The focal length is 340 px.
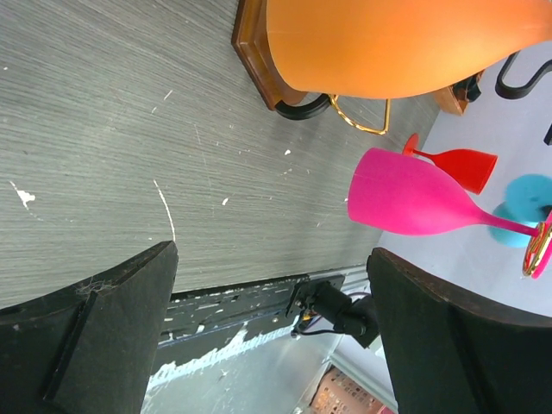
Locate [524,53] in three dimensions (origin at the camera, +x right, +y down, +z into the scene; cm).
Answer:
(56.9, -35.4, 76.4)

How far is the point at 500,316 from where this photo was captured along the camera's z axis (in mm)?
70

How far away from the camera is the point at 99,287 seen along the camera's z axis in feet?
0.298

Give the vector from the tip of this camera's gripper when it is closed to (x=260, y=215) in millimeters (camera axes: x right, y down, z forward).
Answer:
(-19, -8, 290)

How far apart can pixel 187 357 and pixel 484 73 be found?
89.0 cm

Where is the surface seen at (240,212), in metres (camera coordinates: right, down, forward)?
(-0.043, 0.005, 0.408)

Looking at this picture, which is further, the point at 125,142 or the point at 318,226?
the point at 318,226

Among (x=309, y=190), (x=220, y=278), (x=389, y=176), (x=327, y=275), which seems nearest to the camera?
(x=389, y=176)

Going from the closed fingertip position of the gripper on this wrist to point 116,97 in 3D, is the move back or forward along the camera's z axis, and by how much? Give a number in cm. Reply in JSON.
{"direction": "forward", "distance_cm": 9.8}

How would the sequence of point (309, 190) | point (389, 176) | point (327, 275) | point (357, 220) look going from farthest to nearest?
point (327, 275), point (309, 190), point (357, 220), point (389, 176)

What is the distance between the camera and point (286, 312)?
24.23 inches

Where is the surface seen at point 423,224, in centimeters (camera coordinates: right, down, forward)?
(13.5, 1.5, 30.8)

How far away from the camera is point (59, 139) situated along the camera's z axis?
0.231m

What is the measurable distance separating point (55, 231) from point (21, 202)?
3.4 cm

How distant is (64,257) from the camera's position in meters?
0.268

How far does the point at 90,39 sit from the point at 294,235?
37.6cm

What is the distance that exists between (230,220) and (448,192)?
0.232 meters

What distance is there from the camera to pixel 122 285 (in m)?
0.096

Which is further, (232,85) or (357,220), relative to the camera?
(357,220)

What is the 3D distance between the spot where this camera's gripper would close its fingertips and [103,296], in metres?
0.076

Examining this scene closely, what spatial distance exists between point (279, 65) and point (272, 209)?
286 millimetres

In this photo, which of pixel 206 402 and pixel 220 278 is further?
pixel 206 402

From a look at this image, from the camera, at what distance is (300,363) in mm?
799

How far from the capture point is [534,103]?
0.750 meters

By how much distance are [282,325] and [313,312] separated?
3.66 inches

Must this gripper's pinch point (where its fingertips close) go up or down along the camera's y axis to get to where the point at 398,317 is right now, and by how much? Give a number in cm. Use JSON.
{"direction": "down", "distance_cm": 1.9}

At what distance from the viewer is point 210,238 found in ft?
1.272
